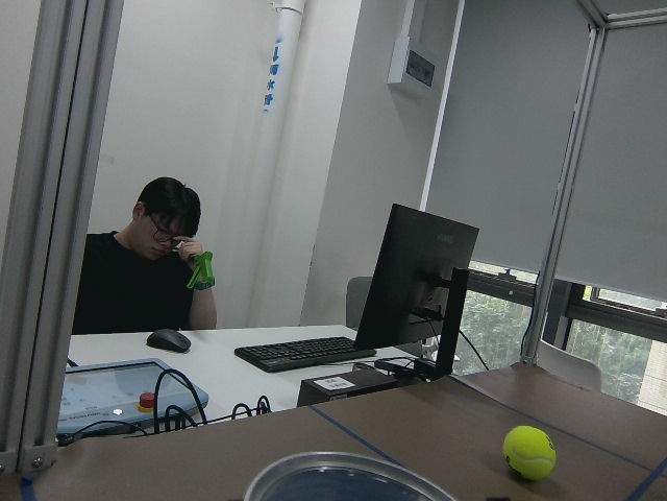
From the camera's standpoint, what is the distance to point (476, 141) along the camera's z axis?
2660 millimetres

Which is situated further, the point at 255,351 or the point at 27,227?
the point at 255,351

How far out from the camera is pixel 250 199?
8.129 feet

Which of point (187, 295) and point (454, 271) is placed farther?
point (187, 295)

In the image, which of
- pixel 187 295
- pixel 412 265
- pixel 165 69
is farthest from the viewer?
pixel 165 69

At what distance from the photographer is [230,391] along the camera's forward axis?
0.981 m

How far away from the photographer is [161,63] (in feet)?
7.008

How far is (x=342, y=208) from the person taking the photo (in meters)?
2.373

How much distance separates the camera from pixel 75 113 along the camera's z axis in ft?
1.434

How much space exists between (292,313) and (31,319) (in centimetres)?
192.8

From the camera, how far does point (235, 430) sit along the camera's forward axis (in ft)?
2.057

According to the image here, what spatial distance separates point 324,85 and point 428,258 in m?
1.452

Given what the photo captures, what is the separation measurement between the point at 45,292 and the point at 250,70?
2210mm

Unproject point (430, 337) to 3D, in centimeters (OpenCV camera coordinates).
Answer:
(25.9, 22.6, 128.7)

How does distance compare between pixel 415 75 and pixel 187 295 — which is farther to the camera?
pixel 415 75

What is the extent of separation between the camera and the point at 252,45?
2418mm

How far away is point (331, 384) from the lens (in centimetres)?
95.8

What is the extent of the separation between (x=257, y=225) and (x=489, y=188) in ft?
4.104

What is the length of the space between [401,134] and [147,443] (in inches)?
89.60

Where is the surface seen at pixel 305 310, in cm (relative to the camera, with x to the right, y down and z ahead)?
(-13.3, 27.9, 232.7)

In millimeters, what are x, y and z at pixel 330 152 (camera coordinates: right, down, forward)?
(-13, -464, 2257)

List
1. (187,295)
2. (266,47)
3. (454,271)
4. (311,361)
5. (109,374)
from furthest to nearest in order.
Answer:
(266,47) > (187,295) > (311,361) > (454,271) > (109,374)

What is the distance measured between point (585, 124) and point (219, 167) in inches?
66.92
